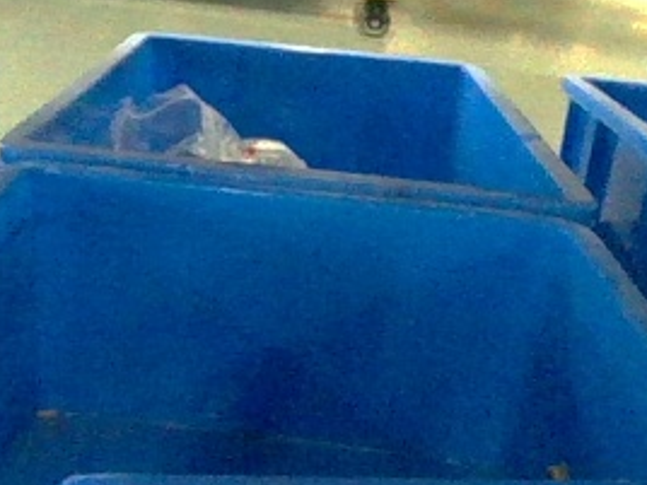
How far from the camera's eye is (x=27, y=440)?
546 mm

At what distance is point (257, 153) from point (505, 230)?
40.4 centimetres

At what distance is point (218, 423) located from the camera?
0.580m

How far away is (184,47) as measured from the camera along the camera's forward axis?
38.68 inches

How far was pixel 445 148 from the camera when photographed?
995 mm

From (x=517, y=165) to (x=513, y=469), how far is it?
0.241 meters

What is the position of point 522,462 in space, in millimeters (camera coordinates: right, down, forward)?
(110, 123, 543)

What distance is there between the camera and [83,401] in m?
0.575

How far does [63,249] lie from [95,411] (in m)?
0.105

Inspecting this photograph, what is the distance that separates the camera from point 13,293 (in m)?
0.511

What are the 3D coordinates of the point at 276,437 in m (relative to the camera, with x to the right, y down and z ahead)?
(-0.029, 0.119, 0.581)

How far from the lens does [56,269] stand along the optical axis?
1.801ft

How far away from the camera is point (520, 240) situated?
1.771 feet

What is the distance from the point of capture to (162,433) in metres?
0.572

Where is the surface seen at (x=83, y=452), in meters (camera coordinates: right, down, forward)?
(-0.139, 0.122, 0.544)
